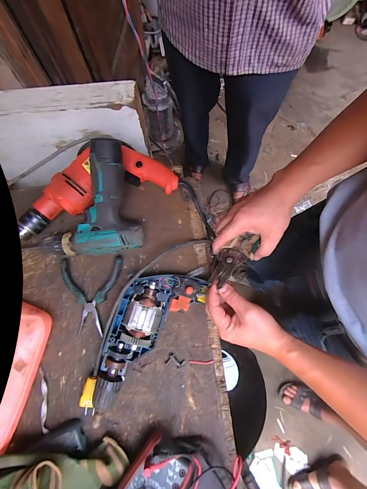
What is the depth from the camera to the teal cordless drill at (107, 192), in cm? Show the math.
Edges: (92, 139), (91, 255)
Physical span across the line of sight ≈ 21.3 cm
Span in pixels = √((92 − 91)² + (255 − 139)²) = 116 px
Focal length ≈ 240 px
Depth = focal length × physical span ÷ span in pixels = 240 × 21.3 ÷ 116 = 44.1 cm
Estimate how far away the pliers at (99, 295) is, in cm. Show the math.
Edges: (120, 255), (77, 335)
Physical span across the line of sight ≈ 16.8 cm
Span in pixels = √((120 − 77)² + (335 − 255)²) = 91 px
Depth = focal length × physical span ÷ span in pixels = 240 × 16.8 ÷ 91 = 44.3 cm
